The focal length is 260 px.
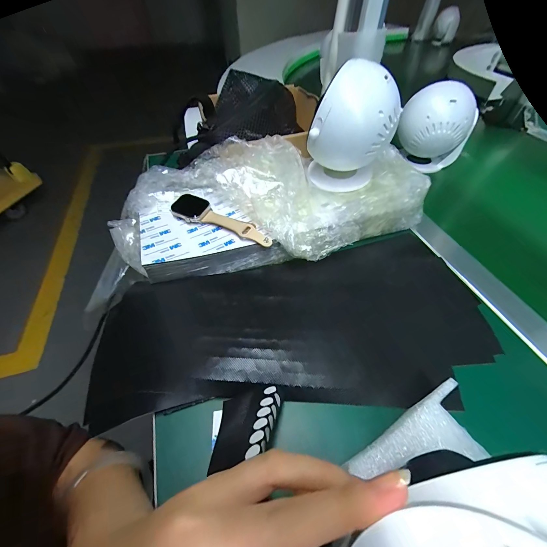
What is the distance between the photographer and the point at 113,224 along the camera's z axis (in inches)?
12.51

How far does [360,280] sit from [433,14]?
174.9 cm

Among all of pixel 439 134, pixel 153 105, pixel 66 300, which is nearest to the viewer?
pixel 439 134

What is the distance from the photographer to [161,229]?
29.9cm

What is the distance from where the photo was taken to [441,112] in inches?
15.44

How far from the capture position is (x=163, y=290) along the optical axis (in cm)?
29.5

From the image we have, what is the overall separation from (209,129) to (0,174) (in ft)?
6.329

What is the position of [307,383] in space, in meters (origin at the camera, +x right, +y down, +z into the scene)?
(0.029, 0.094, 0.220)

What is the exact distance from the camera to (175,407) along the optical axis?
212 mm

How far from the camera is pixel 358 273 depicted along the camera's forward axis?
0.312 metres

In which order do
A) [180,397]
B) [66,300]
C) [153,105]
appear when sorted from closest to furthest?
[180,397] < [153,105] < [66,300]

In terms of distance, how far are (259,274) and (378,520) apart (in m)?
0.242

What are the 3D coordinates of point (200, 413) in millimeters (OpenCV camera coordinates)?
(-62, 117, 217)

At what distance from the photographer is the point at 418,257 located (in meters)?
0.319

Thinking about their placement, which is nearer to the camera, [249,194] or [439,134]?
[249,194]

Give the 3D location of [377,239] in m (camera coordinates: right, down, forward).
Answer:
(0.140, -0.045, 0.347)

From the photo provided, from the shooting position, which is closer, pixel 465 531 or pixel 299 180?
pixel 465 531

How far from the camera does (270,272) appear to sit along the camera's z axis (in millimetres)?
310

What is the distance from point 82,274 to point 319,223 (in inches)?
60.22

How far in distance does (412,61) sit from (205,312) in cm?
177.5

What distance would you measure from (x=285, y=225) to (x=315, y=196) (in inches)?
3.07

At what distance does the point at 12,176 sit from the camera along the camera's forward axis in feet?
4.723
